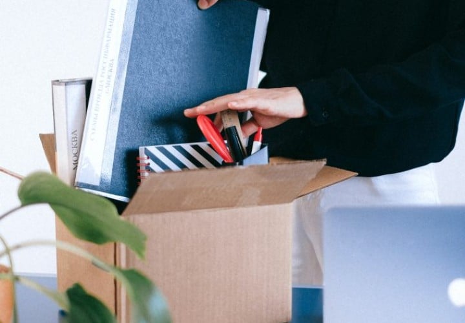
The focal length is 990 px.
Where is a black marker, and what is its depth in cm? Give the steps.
Position in the image: (235, 144)
Edges: (229, 126), (240, 161)
Apparent span = sqrt((240 - 229)^2 + (161 - 126)^2) = 37 px
Actual span: about 6.4 cm
Distance from the camera = focal length * actual span / apparent span = 990 * 6.4 / 37 = 171.2 cm
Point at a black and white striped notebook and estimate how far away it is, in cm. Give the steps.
Position in the image: (176, 157)
Edges: (137, 161), (219, 155)
Apparent span = sqrt((219 - 137)^2 + (161 - 155)^2) = 82 px
Actual span: about 14.5 cm
Distance from the camera = focal length * actual span / apparent span = 990 * 14.5 / 82 = 175.1 cm
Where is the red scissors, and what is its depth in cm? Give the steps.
Position in the image: (214, 137)
Edges: (199, 115), (230, 162)
Apparent span = sqrt((230 - 199)^2 + (162 - 115)^2) = 56 px
Actual span: about 10.1 cm
Distance from the camera = focal length * actual span / apparent span = 990 * 10.1 / 56 = 178.6 cm
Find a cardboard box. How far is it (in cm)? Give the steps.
Position in the image: (213, 241)
Edges: (61, 288), (352, 174)
Apparent span = sqrt((352 - 61)^2 + (288 - 174)^2) = 313 px
Actual span: about 50.6 cm
Distance from the camera = focal length * actual span / apparent span = 990 * 50.6 / 313 = 160.0 cm
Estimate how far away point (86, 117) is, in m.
1.647
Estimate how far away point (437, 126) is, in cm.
205.5
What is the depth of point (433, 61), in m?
1.854
